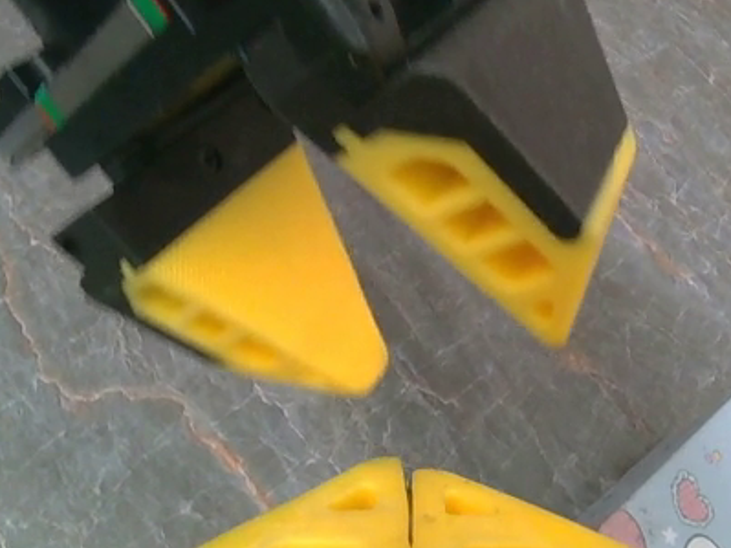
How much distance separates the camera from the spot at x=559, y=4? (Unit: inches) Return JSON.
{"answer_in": 5}
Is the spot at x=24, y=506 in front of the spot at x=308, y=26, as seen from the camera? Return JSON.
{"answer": false}
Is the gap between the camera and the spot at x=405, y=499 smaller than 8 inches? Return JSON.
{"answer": true}
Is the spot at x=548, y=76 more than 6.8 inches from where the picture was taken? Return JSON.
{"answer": false}
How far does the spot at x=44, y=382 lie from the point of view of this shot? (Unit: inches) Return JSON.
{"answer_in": 12}
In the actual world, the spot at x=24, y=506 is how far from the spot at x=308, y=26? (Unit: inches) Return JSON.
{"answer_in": 10}
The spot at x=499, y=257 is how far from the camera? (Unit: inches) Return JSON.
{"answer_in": 5}
